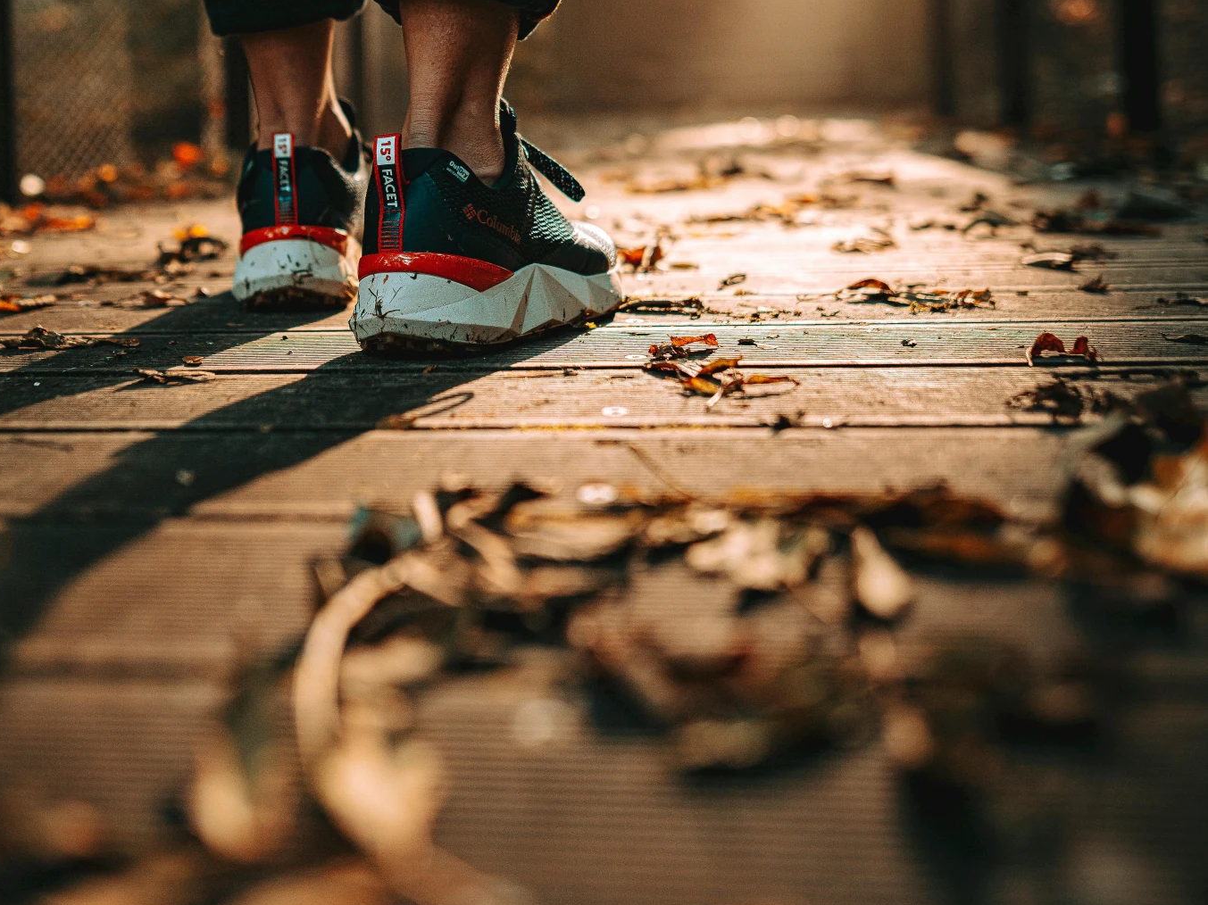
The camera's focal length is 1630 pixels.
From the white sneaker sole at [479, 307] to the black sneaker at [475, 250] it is 3.9 cm.
